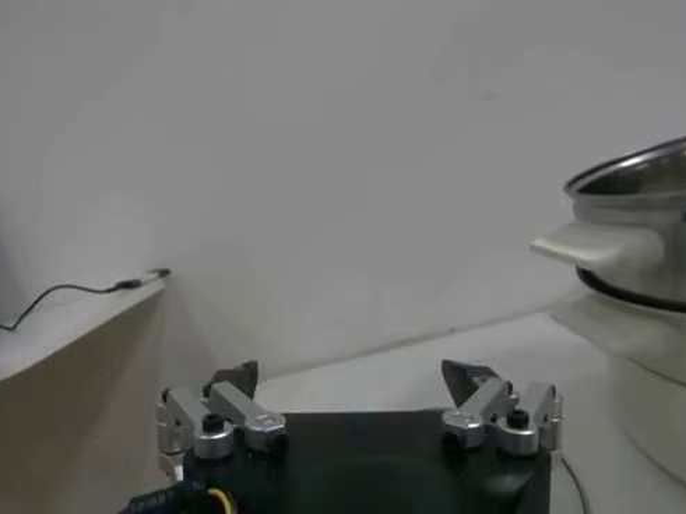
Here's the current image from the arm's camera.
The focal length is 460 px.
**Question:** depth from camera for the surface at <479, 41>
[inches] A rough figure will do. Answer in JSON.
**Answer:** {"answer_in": 25}

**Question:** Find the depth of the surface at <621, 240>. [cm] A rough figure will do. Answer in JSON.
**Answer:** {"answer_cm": 28}

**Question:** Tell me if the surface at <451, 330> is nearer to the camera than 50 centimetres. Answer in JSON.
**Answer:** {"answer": false}

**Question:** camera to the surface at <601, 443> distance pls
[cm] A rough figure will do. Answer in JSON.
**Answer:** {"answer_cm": 40}

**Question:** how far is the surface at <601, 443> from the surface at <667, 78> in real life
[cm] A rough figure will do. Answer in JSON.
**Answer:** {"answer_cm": 50}

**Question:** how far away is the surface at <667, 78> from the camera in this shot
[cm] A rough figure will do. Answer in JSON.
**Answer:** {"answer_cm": 62}

